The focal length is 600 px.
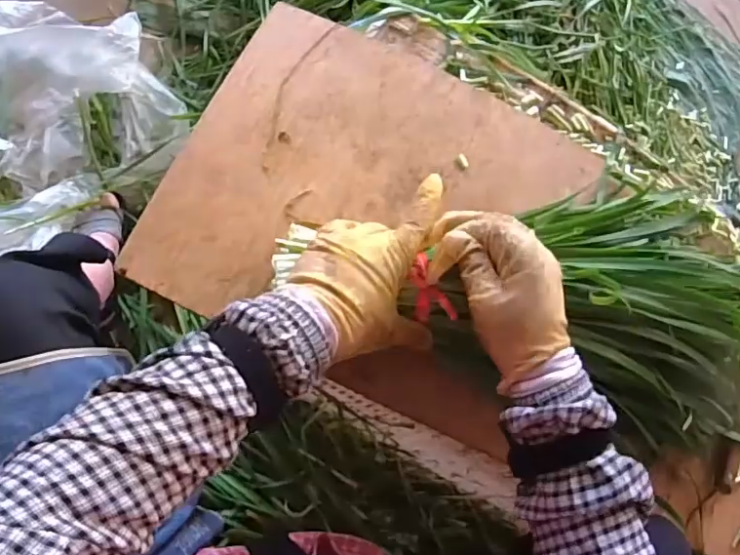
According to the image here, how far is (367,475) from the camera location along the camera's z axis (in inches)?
30.25

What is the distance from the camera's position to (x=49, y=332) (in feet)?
1.297

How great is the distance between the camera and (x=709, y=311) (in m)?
0.504

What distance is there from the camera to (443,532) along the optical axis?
2.744 feet

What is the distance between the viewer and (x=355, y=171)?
1.814 feet

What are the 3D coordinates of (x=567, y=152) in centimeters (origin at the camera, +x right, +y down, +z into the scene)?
(22.0, -13.6, 62.3)

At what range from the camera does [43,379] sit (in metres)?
0.384

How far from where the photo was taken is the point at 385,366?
1.672 feet

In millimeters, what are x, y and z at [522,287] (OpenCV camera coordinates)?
(99, 6, 377)

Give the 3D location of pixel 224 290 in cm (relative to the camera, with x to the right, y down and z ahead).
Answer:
(-12.5, 1.1, 50.5)

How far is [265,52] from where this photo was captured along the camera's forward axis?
580 millimetres

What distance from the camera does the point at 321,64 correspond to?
0.588 metres
